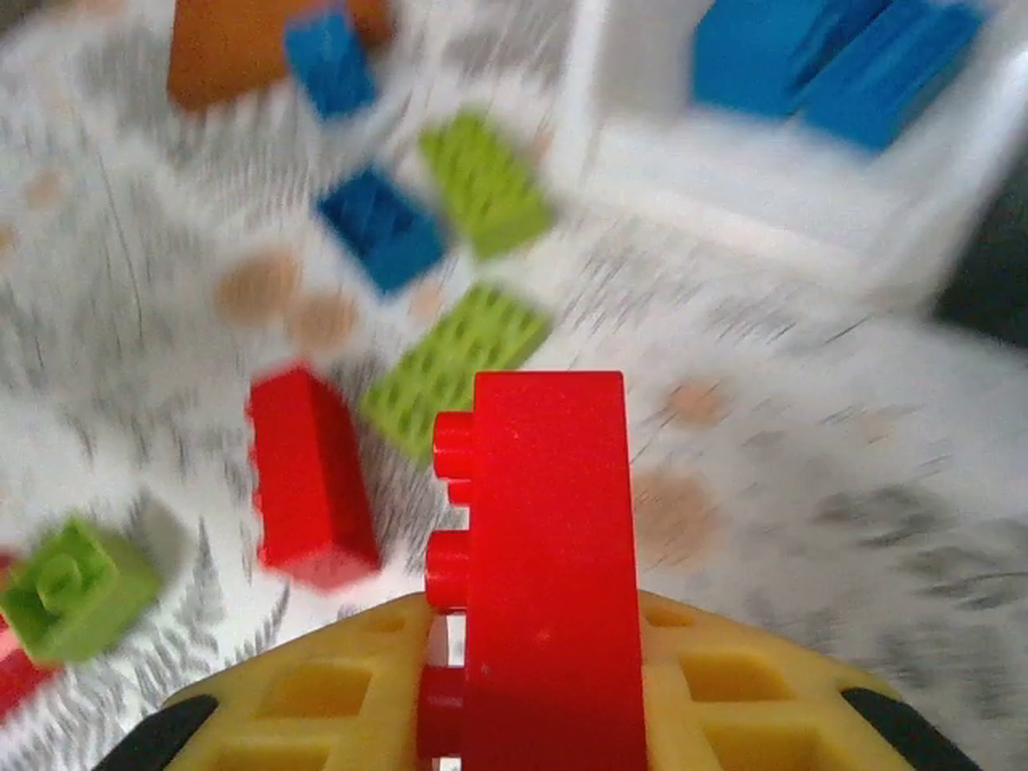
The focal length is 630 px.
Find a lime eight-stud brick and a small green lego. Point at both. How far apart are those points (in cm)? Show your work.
Lime eight-stud brick: pixel (490, 330), depth ≈ 21.1 cm
Small green lego: pixel (73, 598), depth ≈ 18.4 cm
Difference in the image plane ≈ 14.8 cm
Depth difference = 21.1 - 18.4 = 2.7 cm
Distance = √(difference in the image plane² + depth difference²) = √(14.8² + 2.7²) = 15.0 cm
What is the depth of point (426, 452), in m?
0.196
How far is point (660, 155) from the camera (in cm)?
18.9
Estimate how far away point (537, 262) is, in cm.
23.4
